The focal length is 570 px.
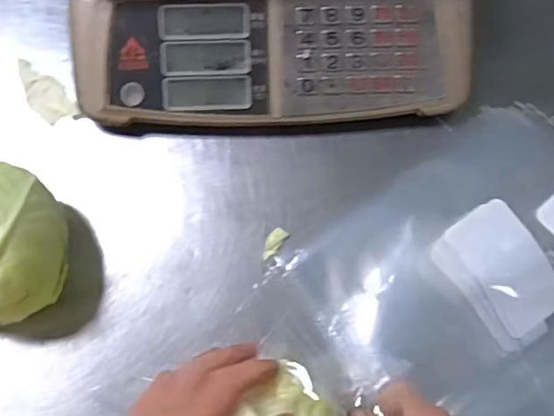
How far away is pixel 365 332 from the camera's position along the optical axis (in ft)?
1.484

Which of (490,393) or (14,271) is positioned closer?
(14,271)

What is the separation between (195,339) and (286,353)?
71 millimetres

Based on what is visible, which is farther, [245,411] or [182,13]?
[182,13]

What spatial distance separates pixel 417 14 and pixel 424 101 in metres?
0.073

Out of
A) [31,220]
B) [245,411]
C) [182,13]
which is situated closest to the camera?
[245,411]

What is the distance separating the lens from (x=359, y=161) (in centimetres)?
49.2

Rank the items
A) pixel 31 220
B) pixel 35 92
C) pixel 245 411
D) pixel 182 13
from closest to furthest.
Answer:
pixel 245 411, pixel 31 220, pixel 182 13, pixel 35 92

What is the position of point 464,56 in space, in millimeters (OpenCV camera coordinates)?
(160, -131, 474)

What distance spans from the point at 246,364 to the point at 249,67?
0.233 meters

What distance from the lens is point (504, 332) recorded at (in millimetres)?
454

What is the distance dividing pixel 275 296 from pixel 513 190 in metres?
0.213

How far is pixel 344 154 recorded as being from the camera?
49.5cm

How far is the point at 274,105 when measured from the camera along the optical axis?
467 mm

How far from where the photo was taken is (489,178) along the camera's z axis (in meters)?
0.476

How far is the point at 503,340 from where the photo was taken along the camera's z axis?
1.492 ft

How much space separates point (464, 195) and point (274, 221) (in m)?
0.159

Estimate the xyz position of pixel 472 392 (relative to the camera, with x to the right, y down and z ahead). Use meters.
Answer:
(0.148, 0.136, 0.453)

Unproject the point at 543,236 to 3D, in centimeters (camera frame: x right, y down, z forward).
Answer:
(21.1, 2.0, 46.1)

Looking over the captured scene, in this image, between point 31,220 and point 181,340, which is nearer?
point 31,220

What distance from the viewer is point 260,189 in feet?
1.578

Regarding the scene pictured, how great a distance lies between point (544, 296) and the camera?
462 millimetres

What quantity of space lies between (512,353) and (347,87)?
0.244 meters
